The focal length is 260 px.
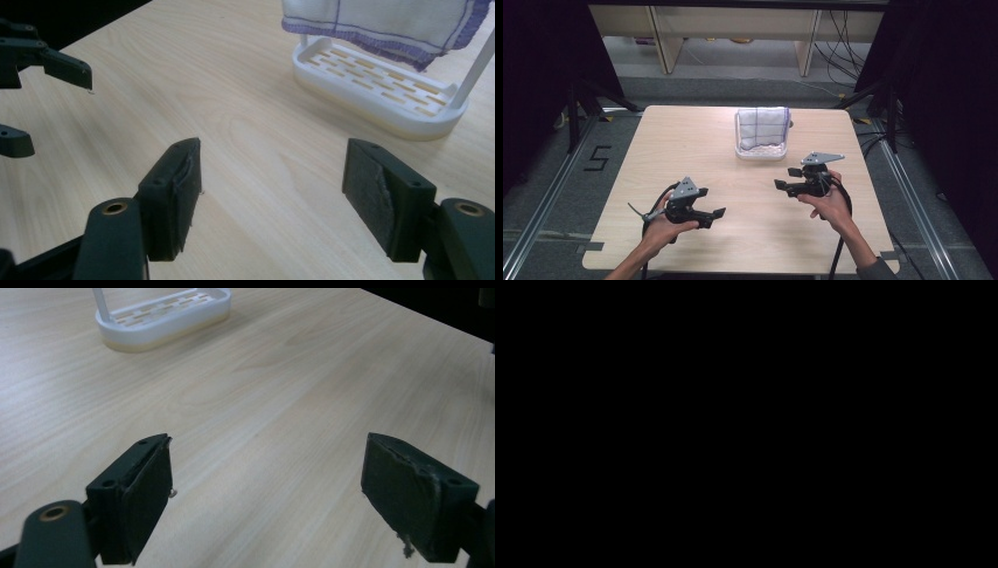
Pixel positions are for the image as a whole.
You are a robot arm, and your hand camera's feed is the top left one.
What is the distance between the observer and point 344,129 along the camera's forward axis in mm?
244

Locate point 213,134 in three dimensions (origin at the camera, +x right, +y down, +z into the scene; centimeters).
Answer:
(-3.4, -0.6, 27.1)

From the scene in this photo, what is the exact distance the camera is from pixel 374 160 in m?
0.082

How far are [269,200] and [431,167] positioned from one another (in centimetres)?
13.1

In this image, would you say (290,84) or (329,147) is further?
(290,84)

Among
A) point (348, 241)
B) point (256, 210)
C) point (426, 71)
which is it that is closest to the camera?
point (348, 241)

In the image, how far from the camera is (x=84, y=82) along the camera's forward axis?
235 mm

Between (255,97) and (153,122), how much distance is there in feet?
0.389

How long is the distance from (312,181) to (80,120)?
28.5 cm

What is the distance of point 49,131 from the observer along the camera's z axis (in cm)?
31.9

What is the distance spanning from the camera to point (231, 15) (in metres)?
0.413

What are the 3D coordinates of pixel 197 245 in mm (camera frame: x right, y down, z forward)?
(-39, 82, 205)

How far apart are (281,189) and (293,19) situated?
141mm

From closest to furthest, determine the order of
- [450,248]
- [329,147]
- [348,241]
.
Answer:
[450,248] < [348,241] < [329,147]

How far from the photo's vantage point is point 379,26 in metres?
0.181

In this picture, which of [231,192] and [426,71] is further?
[426,71]

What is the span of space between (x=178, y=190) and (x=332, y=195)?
0.166m

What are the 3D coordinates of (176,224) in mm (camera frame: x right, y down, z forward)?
(-19, 23, 71)

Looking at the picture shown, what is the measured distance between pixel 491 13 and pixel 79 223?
49.3 centimetres

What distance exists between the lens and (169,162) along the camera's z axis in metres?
0.079

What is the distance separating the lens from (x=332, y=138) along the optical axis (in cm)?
24.2

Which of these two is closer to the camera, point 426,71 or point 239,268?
point 239,268

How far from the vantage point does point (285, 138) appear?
25.1cm
